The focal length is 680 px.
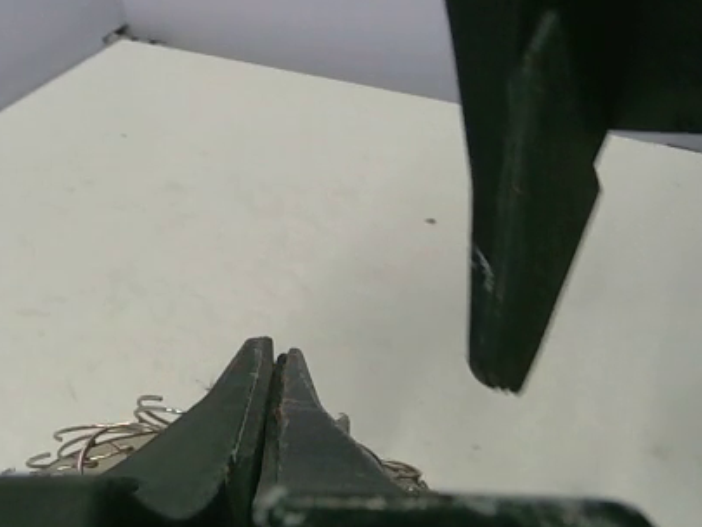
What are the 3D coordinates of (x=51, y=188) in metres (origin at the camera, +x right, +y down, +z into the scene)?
(-0.258, -0.065, 0.570)

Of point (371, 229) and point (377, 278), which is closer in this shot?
point (377, 278)

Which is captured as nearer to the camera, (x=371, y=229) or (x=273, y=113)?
(x=371, y=229)

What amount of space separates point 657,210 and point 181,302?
37.1cm

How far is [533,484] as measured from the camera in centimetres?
36.3

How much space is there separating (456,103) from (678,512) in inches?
19.25

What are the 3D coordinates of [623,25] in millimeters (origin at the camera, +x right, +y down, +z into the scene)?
(55, -48, 144)

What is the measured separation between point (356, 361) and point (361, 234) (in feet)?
0.418

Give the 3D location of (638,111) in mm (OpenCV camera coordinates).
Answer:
(63, -33, 156)

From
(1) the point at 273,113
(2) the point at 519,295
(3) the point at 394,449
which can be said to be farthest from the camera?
(1) the point at 273,113

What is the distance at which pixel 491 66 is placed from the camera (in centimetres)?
13.9

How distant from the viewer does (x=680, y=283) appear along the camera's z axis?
1.592ft

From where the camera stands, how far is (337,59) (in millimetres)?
773

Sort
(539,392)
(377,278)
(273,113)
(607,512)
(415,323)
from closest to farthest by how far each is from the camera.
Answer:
(607,512) → (539,392) → (415,323) → (377,278) → (273,113)

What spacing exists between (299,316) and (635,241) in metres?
0.256

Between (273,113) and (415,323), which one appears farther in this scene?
(273,113)

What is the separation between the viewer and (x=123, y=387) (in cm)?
40.7

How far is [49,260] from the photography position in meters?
0.497

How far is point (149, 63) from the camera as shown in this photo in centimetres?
75.7

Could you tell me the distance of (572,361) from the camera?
0.429 m

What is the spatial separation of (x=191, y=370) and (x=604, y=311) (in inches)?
10.71

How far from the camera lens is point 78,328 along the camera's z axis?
1.455 ft

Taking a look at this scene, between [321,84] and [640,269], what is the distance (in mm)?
374
